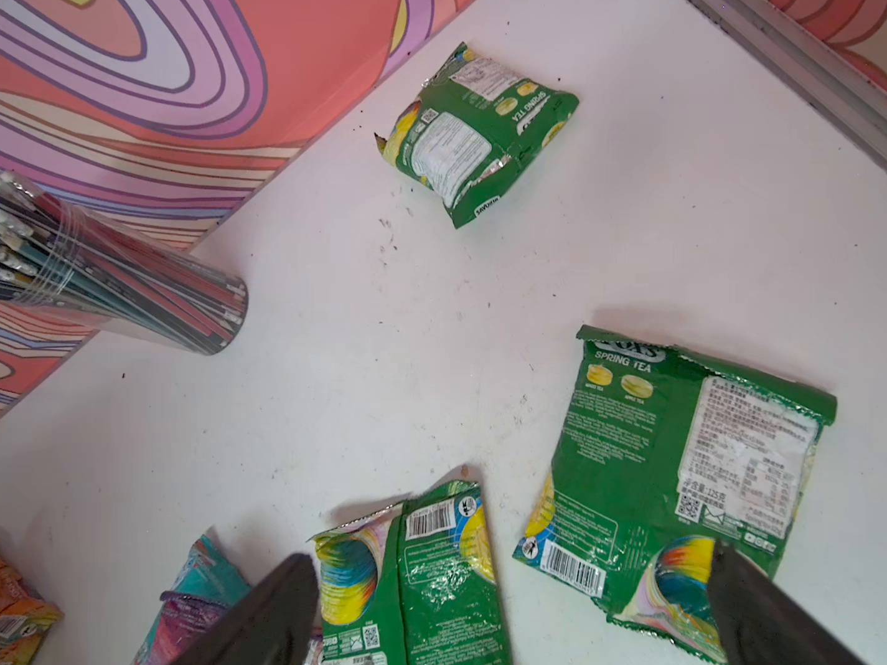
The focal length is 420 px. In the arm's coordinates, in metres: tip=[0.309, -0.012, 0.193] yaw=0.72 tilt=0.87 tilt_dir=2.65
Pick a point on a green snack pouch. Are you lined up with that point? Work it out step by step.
Green snack pouch: pixel (482, 118)
Going straight down, the gripper lands at: (608, 526)
Gap right in the picture ≈ -0.071 m
Gap up in the picture ≈ 0.274 m
Picture right, in the arm's axes = (cos(yaw), sin(yaw)) = (cos(0.72), sin(0.72)) = (0.752, 0.659)
Picture up, in the arm's axes = (-sin(yaw), cos(yaw)) = (-0.659, 0.752)
Move = gap right · picture right + gap up · picture up = -0.071 · (0.752, 0.659) + 0.274 · (-0.659, 0.752) = (-0.234, 0.159) m
New position = tip + move = (0.309, -0.012) + (-0.234, 0.159) = (0.075, 0.147) m
Distance to move = √((-0.234)² + 0.159²) = 0.283 m
Lined up (within 0.02 m)? 0.283 ≥ 0.02, so no
